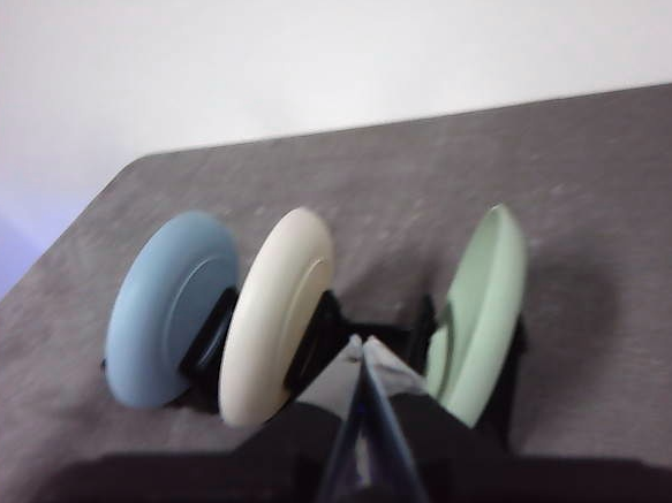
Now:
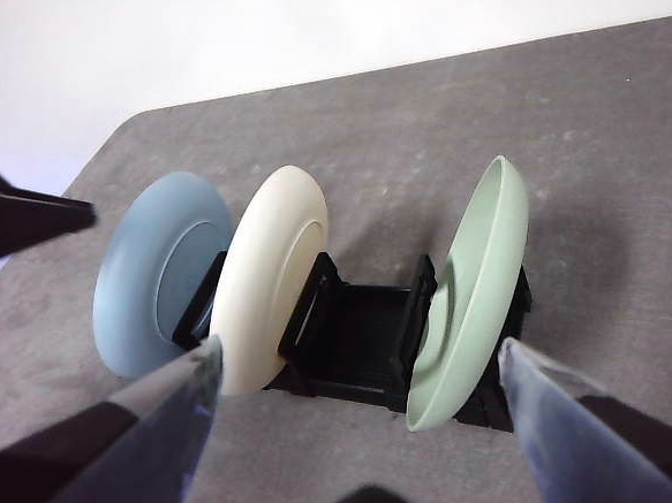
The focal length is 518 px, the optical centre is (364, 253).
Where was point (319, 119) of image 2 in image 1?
[322, 166]
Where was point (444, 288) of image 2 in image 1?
[443, 327]
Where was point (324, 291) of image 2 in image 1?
[327, 328]
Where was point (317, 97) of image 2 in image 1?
[320, 146]
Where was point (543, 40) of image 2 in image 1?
[533, 103]
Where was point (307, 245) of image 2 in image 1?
[314, 283]
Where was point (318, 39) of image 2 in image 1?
[323, 93]
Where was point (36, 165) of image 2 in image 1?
[36, 201]
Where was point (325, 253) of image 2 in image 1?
[330, 292]
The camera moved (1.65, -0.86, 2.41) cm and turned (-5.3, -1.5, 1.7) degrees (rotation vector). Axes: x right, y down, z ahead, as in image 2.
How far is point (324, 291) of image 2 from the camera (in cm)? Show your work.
Same point in image 1: (327, 328)
Lens distortion: small
Without the rotation = (327, 328) rotated by (5.3, 1.5, -1.7) degrees = (342, 280)
Disparity in x = 342 - 324 = 18 px
Pixels from centre = 342 - 364 = -22 px
Depth = (focal length · move right - pixels from centre · move ahead) / disparity = (518 · 1.65 - (-22) · 2.41) / 18 = (854.7 - (-53.02)) / 18 = 907.72 / 18 = 50.4 cm
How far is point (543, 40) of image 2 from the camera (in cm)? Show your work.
Same point in image 1: (533, 103)
Lens distortion: small
Without the rotation = (533, 103) rotated by (5.3, 1.5, -1.7) degrees = (548, 42)
Disparity in x = 548 - 543 = 5 px, too small to triangulate
Depth by eye ≈ 68.3 cm
